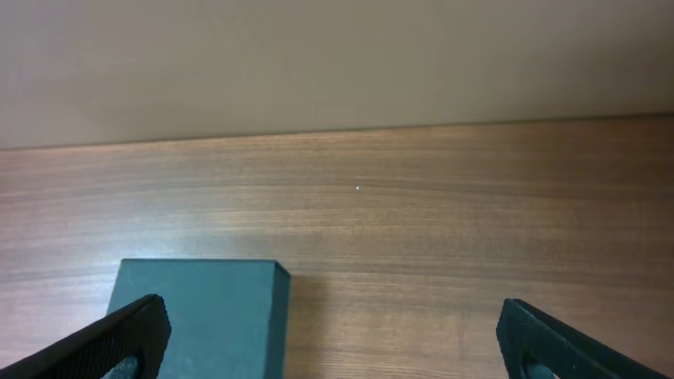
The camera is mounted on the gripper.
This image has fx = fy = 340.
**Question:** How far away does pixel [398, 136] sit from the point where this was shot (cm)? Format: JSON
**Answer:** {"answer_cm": 55.2}

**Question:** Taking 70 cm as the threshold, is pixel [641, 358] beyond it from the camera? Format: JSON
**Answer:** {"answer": false}

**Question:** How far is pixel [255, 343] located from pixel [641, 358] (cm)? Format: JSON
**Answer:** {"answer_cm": 43.5}

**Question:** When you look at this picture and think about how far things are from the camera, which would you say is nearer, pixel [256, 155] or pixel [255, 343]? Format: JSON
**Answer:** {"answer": "pixel [255, 343]"}

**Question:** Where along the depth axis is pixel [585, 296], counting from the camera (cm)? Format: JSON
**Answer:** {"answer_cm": 42.0}

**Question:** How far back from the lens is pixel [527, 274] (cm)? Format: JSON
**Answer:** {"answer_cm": 43.9}

